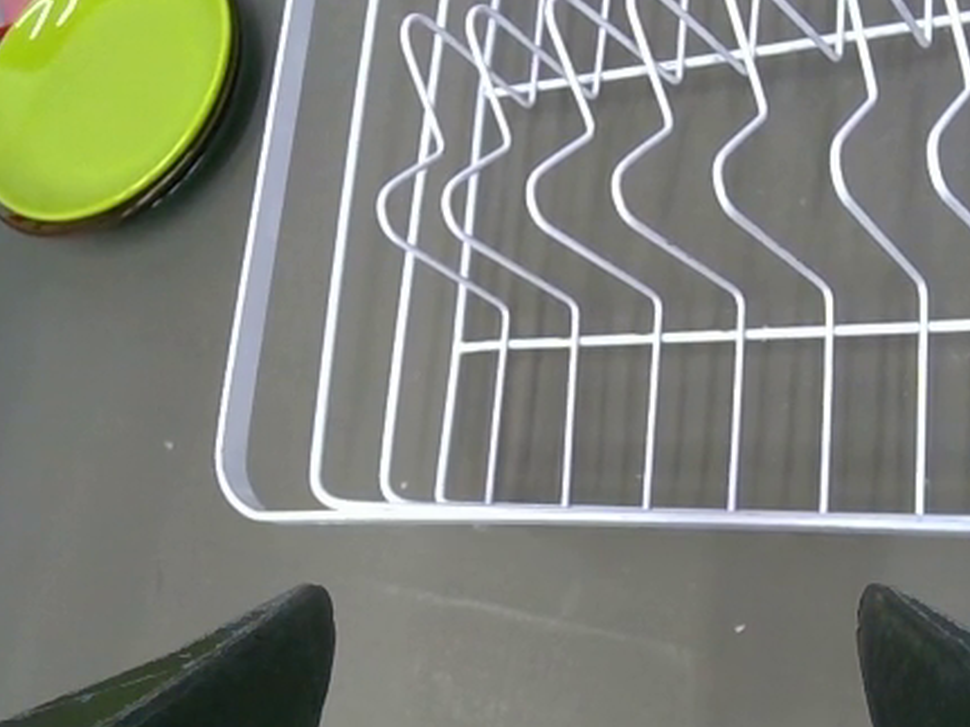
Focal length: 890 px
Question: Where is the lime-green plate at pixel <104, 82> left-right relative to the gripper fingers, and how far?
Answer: Roughly 25.3 centimeters to the left.

